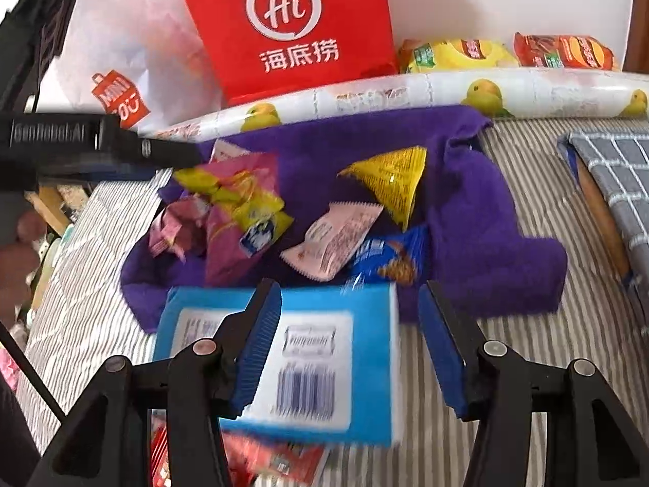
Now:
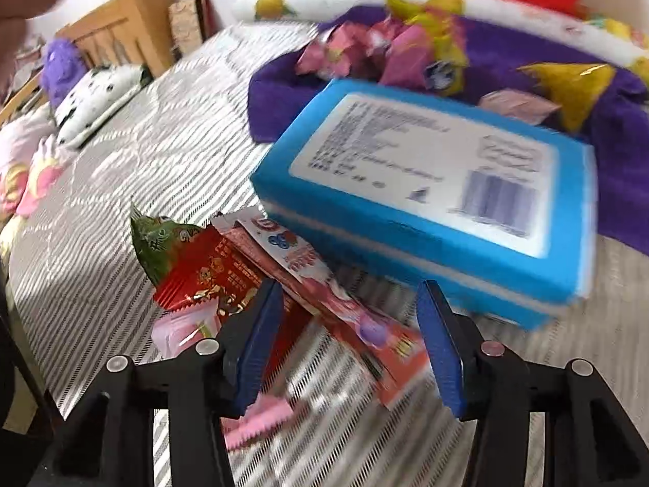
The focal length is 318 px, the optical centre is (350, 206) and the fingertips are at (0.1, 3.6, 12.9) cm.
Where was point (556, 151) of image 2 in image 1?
[353, 318]
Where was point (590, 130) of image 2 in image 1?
[425, 214]
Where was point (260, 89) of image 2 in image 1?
[130, 291]
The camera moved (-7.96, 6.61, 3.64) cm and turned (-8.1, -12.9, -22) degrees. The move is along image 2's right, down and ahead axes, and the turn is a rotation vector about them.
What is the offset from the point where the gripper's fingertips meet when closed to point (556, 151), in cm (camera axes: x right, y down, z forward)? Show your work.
Match in image 1: (353, 318)
Lens distortion: too large to triangulate
Estimated depth: about 12.9 cm
Right of the camera: about 10.0 cm
Down from the camera: about -2.6 cm
From the fingertips = (right, down, depth) - fingertips = (10.0, -2.6, 12.9) - (0.1, 3.6, 12.9) = (9.9, -6.2, 0.0) cm
Is that point where the fingertips would close? no
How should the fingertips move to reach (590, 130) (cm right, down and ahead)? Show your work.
Match in image 1: (425, 214)
Lens distortion: too large to triangulate
Estimated depth: about 20.0 cm
Right of the camera: about 19.7 cm
Down from the camera: about -6.2 cm
From the fingertips = (right, down, depth) - fingertips = (19.7, -6.2, 20.0) - (0.1, 3.6, 12.9) = (19.6, -9.8, 7.1) cm
Is that point where the fingertips would close? no
